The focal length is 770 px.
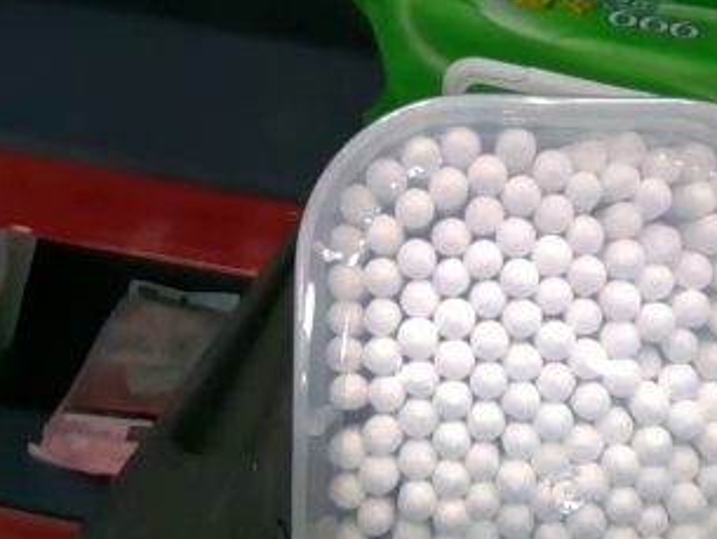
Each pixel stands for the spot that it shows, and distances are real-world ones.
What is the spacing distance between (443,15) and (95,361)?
607 mm

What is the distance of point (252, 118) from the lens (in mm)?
413

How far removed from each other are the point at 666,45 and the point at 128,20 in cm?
33.4

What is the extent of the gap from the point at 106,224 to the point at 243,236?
66 mm

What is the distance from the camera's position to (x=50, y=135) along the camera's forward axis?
401 millimetres

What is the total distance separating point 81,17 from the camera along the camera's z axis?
487 millimetres

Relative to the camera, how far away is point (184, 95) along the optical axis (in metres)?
0.429

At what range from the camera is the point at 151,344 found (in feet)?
2.639

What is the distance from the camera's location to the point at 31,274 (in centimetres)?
86.9

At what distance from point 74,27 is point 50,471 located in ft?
1.391

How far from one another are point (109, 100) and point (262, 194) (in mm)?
115

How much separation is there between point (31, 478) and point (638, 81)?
65.0 centimetres

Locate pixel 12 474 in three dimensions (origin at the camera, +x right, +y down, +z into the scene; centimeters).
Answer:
(-29.6, 17.9, 73.8)

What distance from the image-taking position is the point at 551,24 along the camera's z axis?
0.275m

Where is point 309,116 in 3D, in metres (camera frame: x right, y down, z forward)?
(-0.024, -0.080, 0.415)

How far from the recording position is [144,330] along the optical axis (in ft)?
2.678

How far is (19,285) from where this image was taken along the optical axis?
0.802m

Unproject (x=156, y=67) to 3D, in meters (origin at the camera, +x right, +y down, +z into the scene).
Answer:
(-0.109, -0.111, 0.449)
